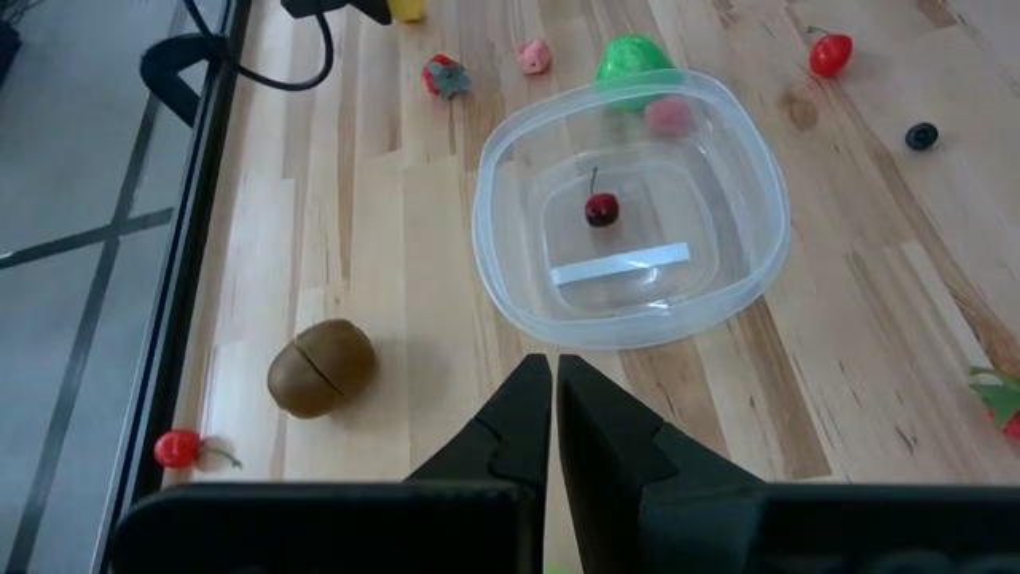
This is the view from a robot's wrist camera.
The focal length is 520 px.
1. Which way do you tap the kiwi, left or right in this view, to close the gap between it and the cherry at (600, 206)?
Right
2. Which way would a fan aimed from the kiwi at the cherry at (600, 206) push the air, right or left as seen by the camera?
Right
